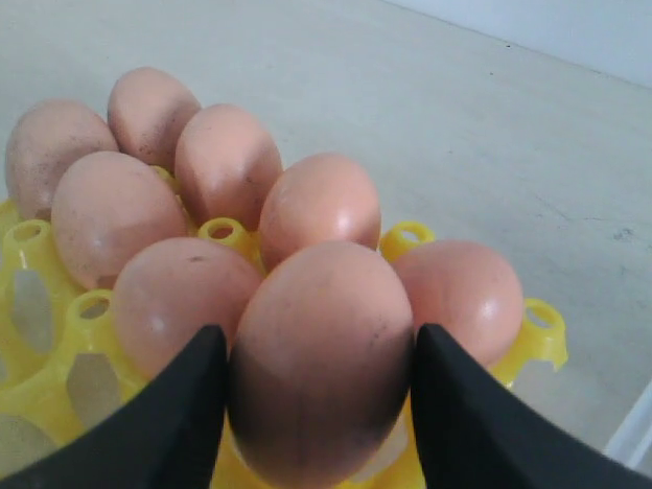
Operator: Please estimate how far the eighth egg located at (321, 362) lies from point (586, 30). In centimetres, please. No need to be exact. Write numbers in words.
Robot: Thirty-six centimetres.
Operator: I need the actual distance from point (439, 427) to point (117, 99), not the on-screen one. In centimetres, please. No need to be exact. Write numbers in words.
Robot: Eighteen centimetres.
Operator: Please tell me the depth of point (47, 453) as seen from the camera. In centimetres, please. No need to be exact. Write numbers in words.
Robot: Seventeen centimetres.
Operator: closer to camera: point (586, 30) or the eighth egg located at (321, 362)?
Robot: The eighth egg located at (321, 362).
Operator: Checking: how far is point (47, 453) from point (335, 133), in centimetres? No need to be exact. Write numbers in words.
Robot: Twenty-two centimetres.
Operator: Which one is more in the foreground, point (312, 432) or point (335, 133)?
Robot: Point (312, 432).
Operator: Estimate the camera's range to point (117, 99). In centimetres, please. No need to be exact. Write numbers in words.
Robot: Twenty-one centimetres.
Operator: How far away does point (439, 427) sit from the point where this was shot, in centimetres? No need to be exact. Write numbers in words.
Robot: Ten centimetres.
